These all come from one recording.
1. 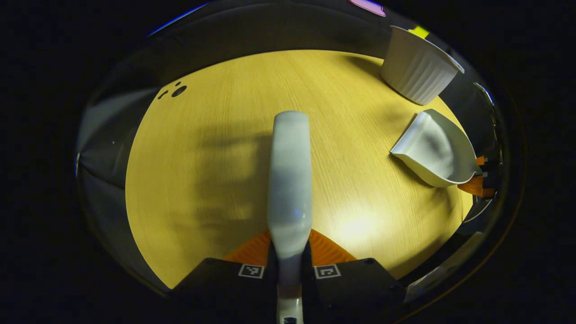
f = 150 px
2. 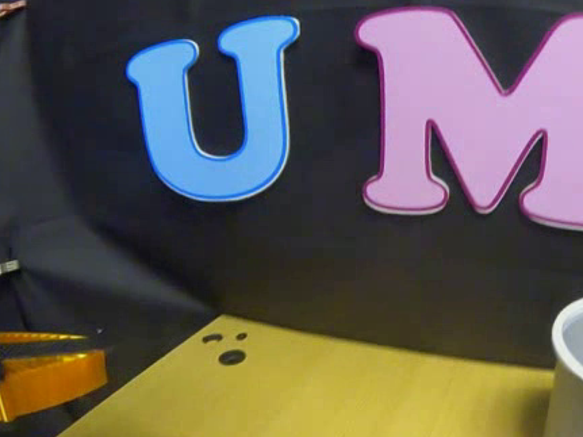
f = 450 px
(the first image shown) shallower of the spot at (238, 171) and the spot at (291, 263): the spot at (291, 263)
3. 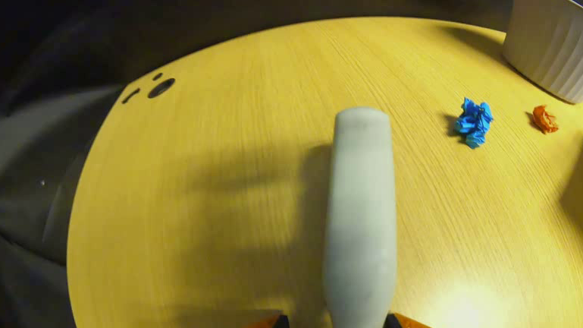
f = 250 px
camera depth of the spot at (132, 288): 16 centimeters
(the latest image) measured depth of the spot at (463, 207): 15 centimeters
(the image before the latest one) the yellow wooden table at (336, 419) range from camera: 60 centimeters
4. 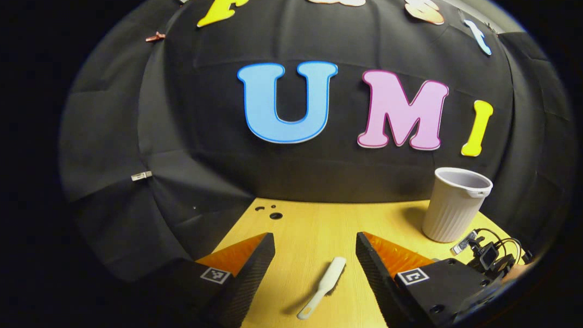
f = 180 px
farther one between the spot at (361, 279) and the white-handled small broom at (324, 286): the spot at (361, 279)
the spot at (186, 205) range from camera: 65 centimeters
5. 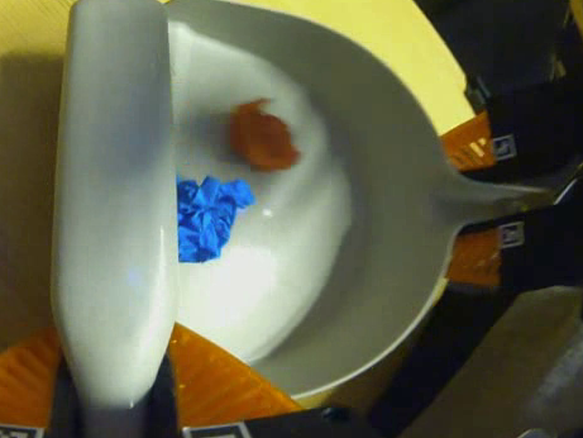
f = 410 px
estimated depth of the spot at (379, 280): 24 centimeters
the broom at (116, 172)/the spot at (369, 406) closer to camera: the broom at (116, 172)
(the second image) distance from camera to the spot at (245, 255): 80 centimeters
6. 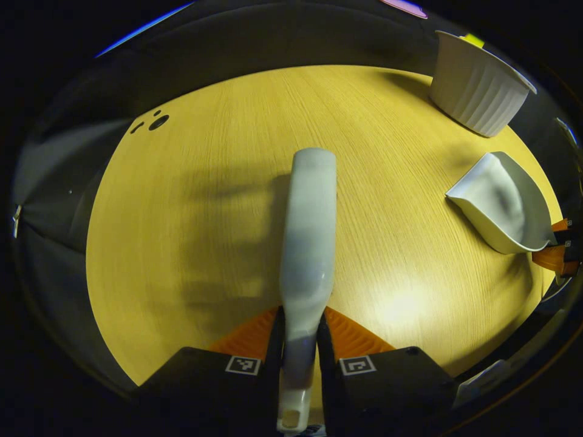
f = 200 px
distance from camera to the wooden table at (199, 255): 20 centimeters
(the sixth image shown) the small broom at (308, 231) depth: 12 centimeters
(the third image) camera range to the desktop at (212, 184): 20 centimeters
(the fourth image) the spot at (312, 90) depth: 45 centimeters
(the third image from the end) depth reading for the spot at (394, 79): 40 centimeters
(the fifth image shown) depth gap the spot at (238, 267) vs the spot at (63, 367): 11 centimeters
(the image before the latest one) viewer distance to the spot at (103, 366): 10 centimeters
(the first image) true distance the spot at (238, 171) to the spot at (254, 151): 4 centimeters
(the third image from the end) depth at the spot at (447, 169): 42 centimeters
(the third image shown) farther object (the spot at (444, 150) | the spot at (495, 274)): the spot at (444, 150)
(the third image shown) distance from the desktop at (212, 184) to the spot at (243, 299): 11 centimeters
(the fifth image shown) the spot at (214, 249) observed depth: 18 centimeters
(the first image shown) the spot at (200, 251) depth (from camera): 16 centimeters
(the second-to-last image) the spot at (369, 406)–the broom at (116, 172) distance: 32 centimeters
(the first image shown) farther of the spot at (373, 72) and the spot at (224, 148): the spot at (373, 72)
